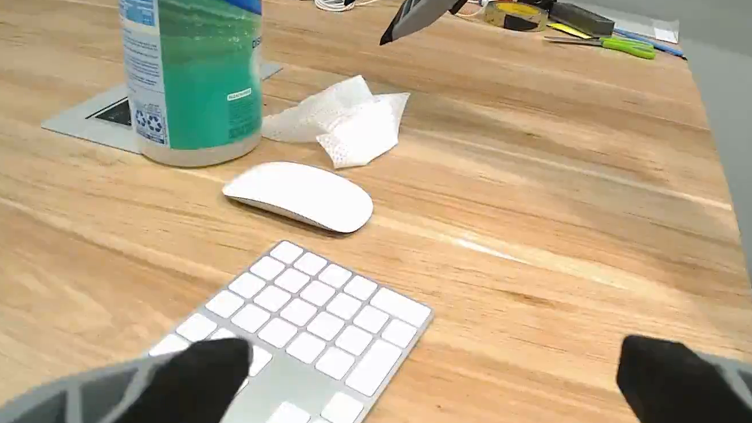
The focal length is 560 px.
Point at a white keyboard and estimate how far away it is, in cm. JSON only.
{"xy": [330, 333], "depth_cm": 30.5}
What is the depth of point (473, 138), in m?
0.56
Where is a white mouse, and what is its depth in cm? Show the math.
Pixel: (299, 191)
Edges: (242, 173), (371, 214)
Apparent span = √((371 - 242)² + (214 - 173)²) = 135 px
Physical span ≈ 10.5 cm
Depth = focal length · physical span / apparent span = 560 · 10.5 / 135 = 43.6 cm
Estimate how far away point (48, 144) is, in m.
0.44
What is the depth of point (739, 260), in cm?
43.6
